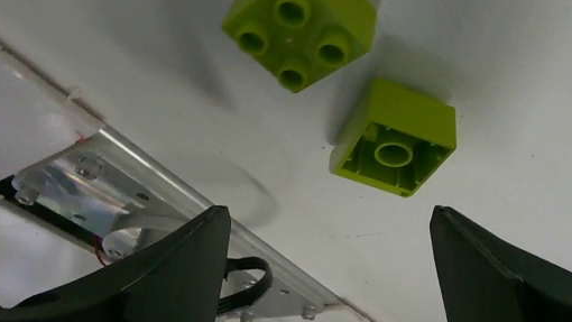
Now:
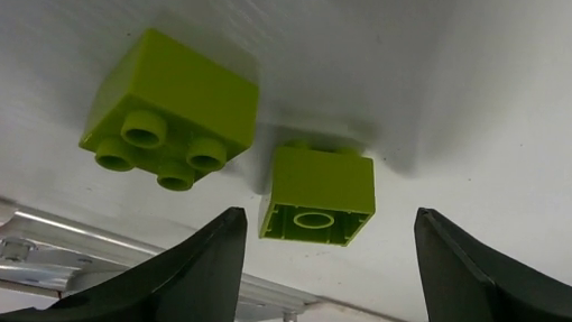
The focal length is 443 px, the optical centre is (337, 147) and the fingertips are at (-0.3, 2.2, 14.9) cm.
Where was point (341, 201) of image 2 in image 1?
[426, 130]
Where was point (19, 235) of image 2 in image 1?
[97, 151]
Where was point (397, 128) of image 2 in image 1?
[480, 83]
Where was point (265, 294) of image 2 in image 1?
[291, 279]
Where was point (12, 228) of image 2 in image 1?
[93, 144]
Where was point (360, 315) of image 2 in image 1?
out of view
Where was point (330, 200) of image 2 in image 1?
[416, 127]
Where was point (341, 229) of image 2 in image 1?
[412, 173]
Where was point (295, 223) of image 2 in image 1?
[374, 157]
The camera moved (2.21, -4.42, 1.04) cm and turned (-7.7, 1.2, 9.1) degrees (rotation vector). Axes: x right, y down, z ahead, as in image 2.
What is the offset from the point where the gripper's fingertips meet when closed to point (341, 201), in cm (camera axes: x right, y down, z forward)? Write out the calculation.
Match in image 1: (426, 130)
Lens distortion: small
Without the rotation = (426, 130) rotated by (7.7, -1.2, -9.1) degrees = (409, 57)
Shift in y = 57 - 201 = -144 px
Pixels from centre = 57 - 147 = -90 px
Depth = (focal length · move down - pixels from centre · move ahead) / shift = (443 · (-4.42) - (-90) · 1.04) / (-144) = (-1958.06 - (-93.6)) / (-144) = -1864.46 / (-144) = 12.9 cm
Right of the camera = (x - centre x) · depth / focal length = (341 - 337) · 12.9 / 443 = 0.1 cm
Down from the camera = (y - centre y) · depth / focal length = (201 - 147) · 12.9 / 443 = 1.6 cm
Offset = (right, down, depth) - fingertips = (0.1, 1.6, 12.9) - (-0.3, 2.2, 14.9) = (0.4, -0.6, -2.0) cm
Would the fingertips close on that exact spot? no
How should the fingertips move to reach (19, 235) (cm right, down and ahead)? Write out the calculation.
Match in image 1: (97, 151)
Lens distortion: small
Without the rotation = (97, 151) rotated by (7.7, -1.2, -9.1) degrees = (83, 131)
Shift in y = 131 - 235 = -104 px
Pixels from centre = 131 - 147 = -16 px
Depth = (focal length · move down - pixels from centre · move ahead) / shift = (443 · (-4.42) - (-16) · 1.04) / (-104) = (-1958.06 - (-16.64)) / (-104) = -1941.42 / (-104) = 18.7 cm
Right of the camera ≈ -13.6 cm
Down from the camera ≈ 3.7 cm
Offset = (right, down, depth) - fingertips = (-13.6, 3.7, 18.7) - (-0.3, 2.2, 14.9) = (-13.3, 1.5, 3.8) cm
Would the fingertips close on that exact spot? no
